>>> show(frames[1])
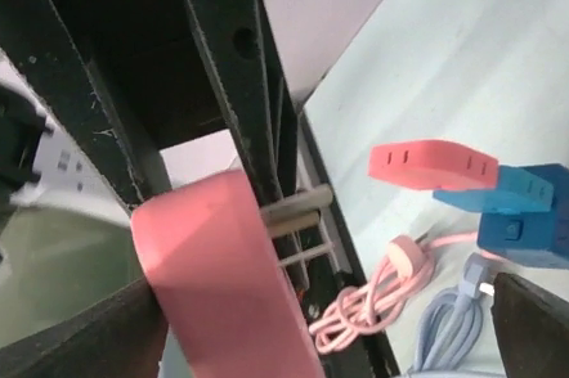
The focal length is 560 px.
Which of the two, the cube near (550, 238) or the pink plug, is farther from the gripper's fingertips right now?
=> The cube
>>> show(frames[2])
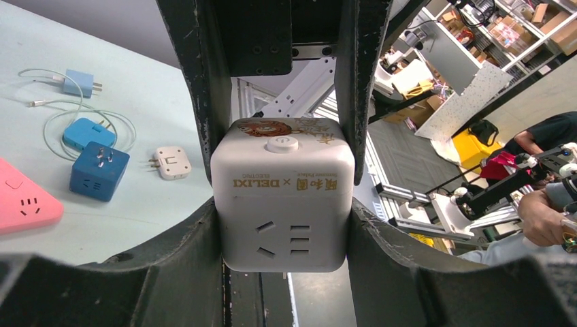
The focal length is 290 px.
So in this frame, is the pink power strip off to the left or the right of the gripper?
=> Left
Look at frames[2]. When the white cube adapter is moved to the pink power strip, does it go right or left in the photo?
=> Left
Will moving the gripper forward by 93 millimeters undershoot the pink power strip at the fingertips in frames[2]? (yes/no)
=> Yes
